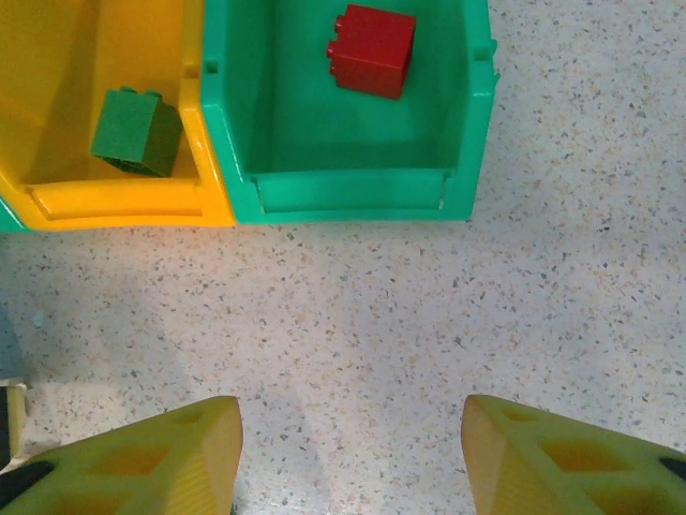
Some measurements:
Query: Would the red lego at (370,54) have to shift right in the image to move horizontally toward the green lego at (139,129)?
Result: no
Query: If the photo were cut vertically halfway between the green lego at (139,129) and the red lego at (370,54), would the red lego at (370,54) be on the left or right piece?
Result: right
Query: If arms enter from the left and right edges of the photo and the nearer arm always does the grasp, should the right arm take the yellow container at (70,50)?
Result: no
